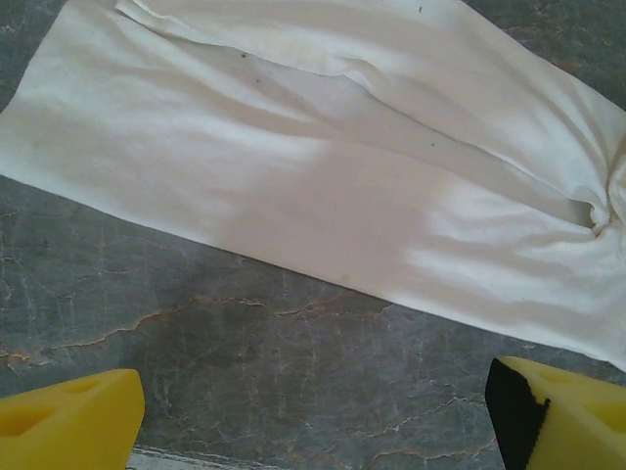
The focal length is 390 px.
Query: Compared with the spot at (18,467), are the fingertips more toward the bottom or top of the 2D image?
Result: top
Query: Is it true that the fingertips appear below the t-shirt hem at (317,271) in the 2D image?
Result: yes
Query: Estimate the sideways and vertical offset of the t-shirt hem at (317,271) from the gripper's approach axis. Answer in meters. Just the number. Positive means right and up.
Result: [0.002, -0.054]
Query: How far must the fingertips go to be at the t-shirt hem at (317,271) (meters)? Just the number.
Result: 0.150
